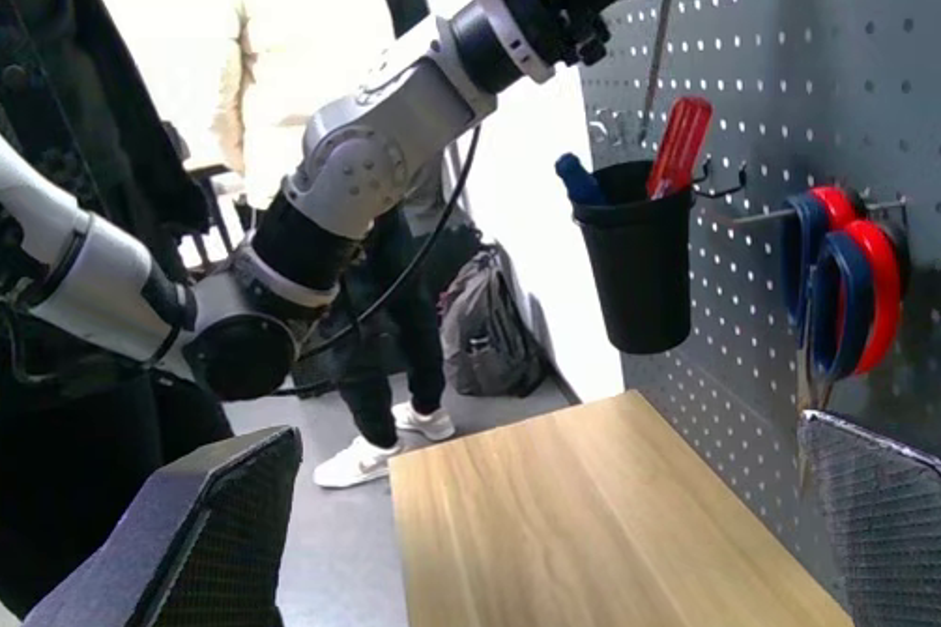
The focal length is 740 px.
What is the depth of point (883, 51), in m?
0.322
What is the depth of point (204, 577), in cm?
7.1
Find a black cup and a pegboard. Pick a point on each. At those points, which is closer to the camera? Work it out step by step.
Black cup: pixel (651, 311), depth ≈ 49.6 cm
Pegboard: pixel (883, 70), depth ≈ 32.5 cm
Comparison: 32.5 < 49.6
Closer to the camera: pegboard
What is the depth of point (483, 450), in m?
0.771
